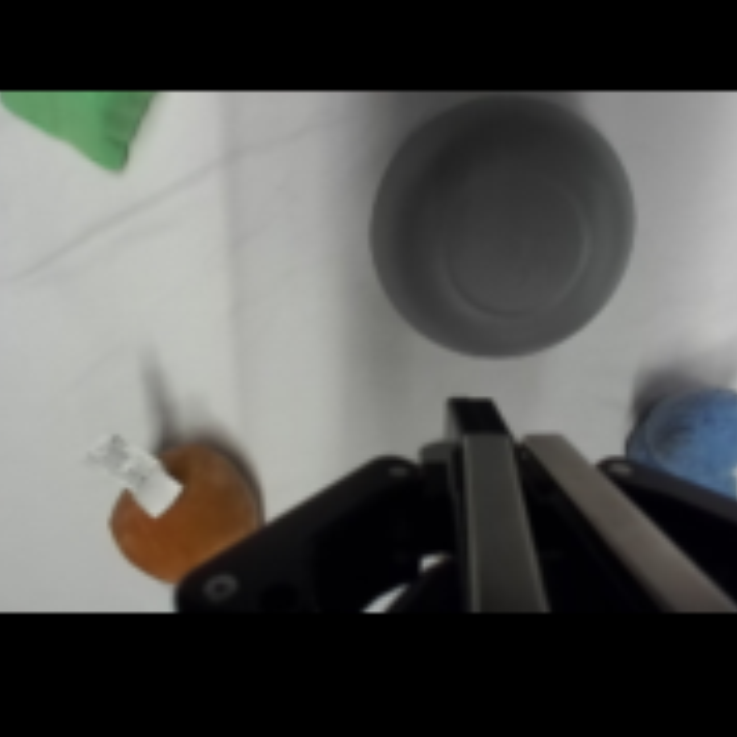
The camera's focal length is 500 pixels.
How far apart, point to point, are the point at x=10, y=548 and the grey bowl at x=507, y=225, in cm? 50.2 cm
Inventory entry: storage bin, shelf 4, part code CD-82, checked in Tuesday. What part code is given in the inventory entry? The part code is CD-82.
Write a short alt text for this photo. A gripper points toward a dark grey bowl on a pale surface, with orange, blue and green items near the edges.
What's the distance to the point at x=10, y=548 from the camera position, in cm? 45.8 cm
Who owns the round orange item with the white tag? The photo can't show who owns it.
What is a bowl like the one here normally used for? Holding or serving food
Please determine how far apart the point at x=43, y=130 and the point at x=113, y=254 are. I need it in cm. 8.7 cm
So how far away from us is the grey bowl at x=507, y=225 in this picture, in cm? 28.5 cm
